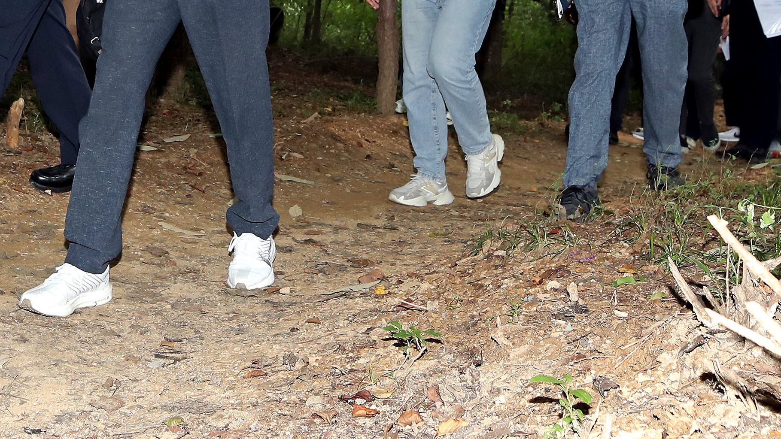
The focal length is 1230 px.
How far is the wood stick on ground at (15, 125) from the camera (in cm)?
673.0
